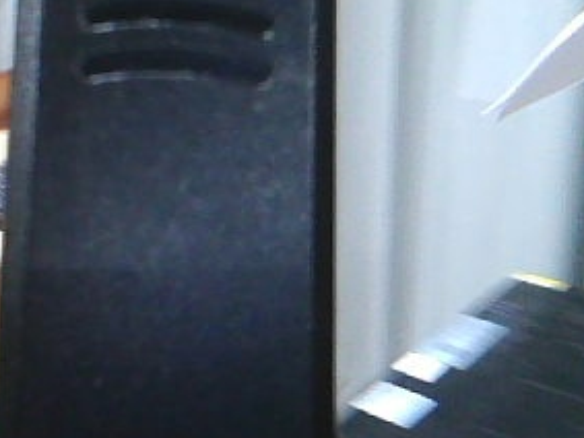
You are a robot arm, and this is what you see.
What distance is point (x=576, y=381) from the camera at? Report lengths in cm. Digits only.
119.6

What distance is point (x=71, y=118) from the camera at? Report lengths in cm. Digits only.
10.2

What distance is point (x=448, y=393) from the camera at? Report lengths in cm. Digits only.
117.2

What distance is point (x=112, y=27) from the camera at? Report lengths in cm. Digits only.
10.5

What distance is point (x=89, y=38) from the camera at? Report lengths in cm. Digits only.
10.4

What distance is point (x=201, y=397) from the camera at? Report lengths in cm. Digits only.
9.6

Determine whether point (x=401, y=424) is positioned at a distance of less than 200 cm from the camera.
yes

